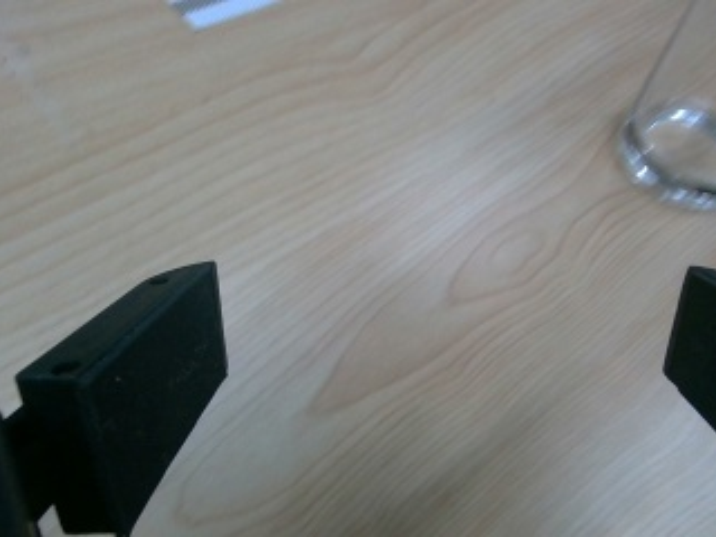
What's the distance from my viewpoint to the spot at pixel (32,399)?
6.2 centimeters
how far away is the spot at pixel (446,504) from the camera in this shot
13.1 centimeters
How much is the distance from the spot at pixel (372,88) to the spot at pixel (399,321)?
11.2 centimeters
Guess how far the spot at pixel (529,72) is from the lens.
22.0 centimeters
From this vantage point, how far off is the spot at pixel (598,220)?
17.8 centimeters
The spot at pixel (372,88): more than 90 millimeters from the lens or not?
Yes
